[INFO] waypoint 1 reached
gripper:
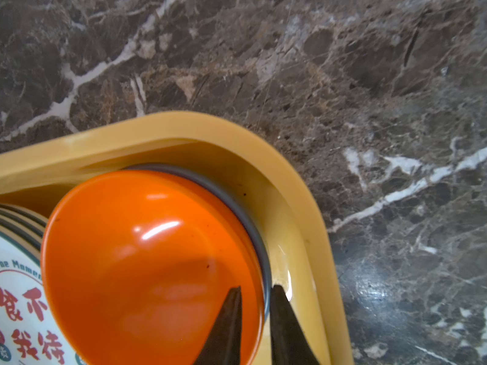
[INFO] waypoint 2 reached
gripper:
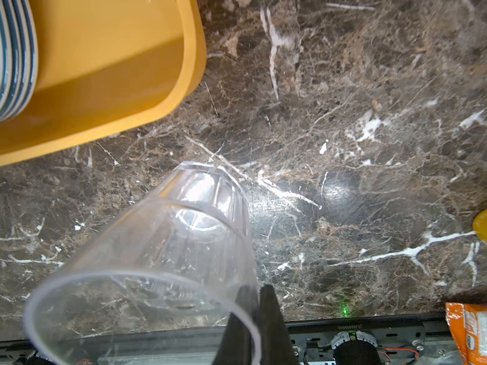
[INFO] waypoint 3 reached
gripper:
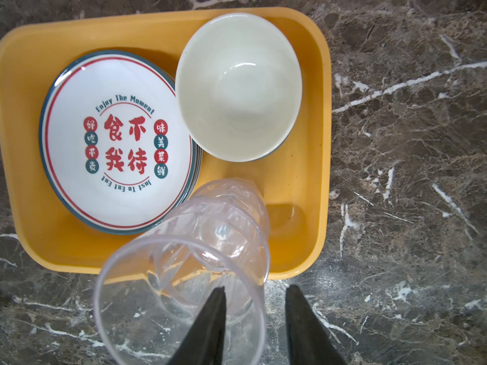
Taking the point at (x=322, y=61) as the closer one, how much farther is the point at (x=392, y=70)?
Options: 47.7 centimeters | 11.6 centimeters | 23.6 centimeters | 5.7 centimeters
5.7 centimeters
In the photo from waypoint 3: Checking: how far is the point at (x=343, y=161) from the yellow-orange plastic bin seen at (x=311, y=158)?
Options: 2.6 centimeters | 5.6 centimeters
5.6 centimeters
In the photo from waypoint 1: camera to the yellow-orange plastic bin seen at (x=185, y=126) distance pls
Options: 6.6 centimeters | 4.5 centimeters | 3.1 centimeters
6.6 centimeters
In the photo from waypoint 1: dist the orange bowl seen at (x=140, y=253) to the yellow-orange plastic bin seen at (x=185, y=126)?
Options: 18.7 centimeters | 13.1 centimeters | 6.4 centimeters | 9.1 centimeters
9.1 centimeters
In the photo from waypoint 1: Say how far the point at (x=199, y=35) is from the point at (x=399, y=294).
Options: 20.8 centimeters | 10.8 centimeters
20.8 centimeters
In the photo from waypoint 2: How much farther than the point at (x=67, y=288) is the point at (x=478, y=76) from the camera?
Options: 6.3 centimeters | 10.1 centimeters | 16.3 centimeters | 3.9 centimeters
10.1 centimeters
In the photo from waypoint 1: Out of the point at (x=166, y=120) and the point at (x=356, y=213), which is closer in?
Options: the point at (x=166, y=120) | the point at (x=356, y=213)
the point at (x=166, y=120)
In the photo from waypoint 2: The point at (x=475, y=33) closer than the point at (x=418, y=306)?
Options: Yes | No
Yes
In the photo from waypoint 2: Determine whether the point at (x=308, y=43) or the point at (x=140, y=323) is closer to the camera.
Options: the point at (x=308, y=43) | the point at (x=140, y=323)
the point at (x=140, y=323)
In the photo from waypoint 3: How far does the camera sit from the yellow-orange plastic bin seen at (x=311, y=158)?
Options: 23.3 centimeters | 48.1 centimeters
23.3 centimeters
